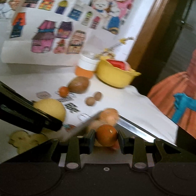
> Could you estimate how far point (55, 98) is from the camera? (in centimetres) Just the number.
29.6
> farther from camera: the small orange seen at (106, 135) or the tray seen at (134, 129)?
tray
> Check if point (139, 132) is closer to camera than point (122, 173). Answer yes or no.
no
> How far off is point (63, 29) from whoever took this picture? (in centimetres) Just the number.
32.9
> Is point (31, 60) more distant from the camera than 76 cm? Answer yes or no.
no
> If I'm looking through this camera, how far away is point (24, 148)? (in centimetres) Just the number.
14.4
